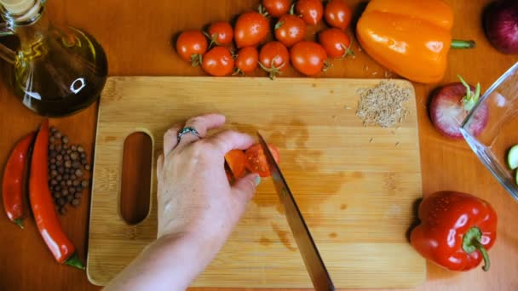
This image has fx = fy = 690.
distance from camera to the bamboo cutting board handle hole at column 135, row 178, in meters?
0.669m

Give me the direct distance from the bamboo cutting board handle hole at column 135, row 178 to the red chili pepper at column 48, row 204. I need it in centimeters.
8.5cm

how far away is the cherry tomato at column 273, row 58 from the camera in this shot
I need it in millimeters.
671mm

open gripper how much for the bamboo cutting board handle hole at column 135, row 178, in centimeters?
2.7cm

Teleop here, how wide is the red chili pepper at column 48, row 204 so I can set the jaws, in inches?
0.8in

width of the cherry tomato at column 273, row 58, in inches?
1.2in

